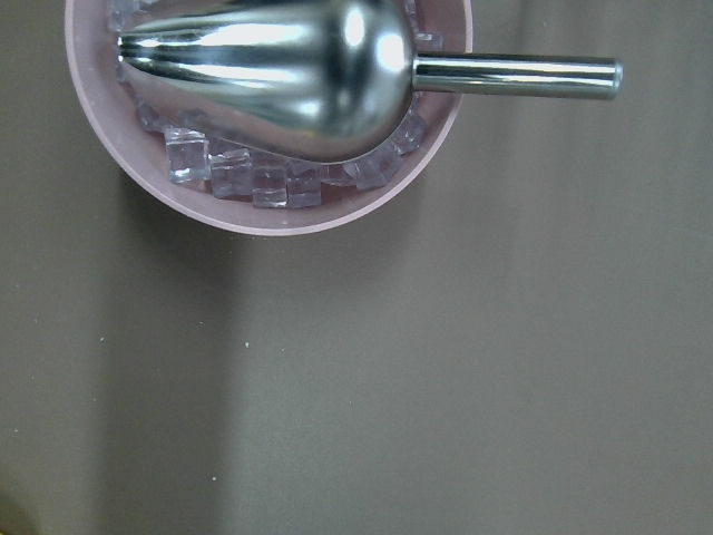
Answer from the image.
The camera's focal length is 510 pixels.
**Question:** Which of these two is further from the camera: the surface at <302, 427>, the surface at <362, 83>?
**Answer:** surface at <302, 427>

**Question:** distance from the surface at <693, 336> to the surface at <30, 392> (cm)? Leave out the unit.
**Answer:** 47.9

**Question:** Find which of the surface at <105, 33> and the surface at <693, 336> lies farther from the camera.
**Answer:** surface at <693, 336>

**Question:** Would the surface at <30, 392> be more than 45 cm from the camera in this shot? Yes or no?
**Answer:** No

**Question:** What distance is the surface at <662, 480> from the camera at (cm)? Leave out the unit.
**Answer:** 39.2

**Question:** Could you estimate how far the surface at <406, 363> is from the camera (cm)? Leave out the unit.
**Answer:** 37.1

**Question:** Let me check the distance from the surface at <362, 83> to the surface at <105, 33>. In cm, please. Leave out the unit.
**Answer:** 14.3

